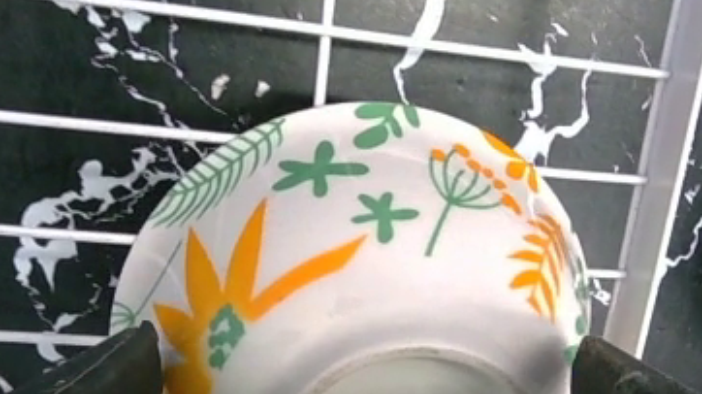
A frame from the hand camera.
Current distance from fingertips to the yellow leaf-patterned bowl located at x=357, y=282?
25 millimeters.
